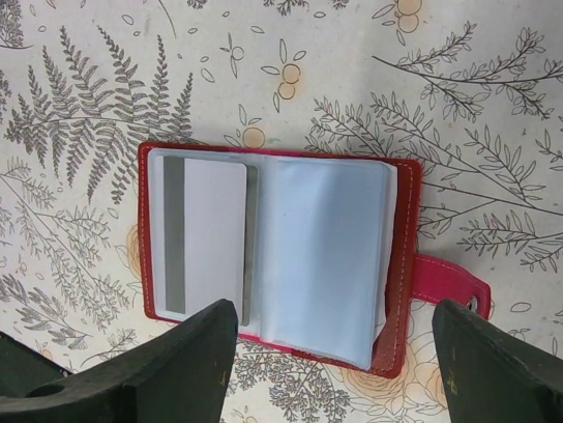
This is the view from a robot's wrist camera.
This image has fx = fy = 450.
- the red cover seen at (388, 351) left or right of hand: right
- the red cover seen at (388, 351) axial distance ahead of gripper: 2.0 centimeters
